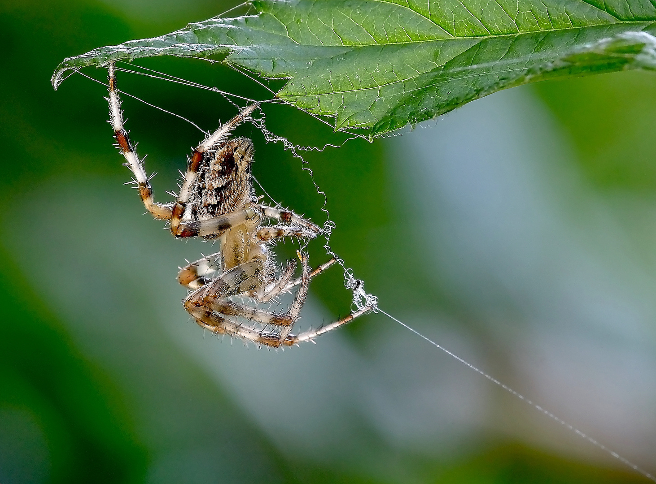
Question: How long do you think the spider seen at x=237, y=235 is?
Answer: Looks like 27 mm.

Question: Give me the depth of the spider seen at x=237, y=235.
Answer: Its depth is about 53 mm.

